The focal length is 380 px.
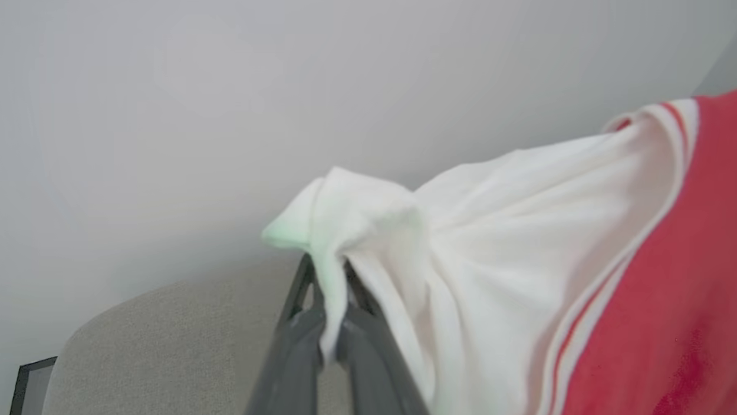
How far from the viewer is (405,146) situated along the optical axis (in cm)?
51.9

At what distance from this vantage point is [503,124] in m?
0.53

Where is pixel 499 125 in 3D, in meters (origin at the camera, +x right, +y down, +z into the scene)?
(0.178, -0.113, 0.529)

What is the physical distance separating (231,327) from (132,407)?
12.2 centimetres

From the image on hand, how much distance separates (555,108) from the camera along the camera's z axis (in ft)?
1.72

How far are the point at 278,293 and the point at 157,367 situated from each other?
0.15 m

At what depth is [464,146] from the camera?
54.4 centimetres

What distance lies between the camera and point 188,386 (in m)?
0.36

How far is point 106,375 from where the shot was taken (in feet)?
1.24

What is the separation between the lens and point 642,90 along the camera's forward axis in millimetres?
531

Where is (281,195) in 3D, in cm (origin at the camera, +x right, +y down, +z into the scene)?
(-12.6, -1.8, 53.0)

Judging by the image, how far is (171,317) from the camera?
0.41 meters

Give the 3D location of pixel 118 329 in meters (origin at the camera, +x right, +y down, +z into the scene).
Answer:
(-0.291, 0.143, 0.411)

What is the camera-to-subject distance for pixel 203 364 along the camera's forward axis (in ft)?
1.23
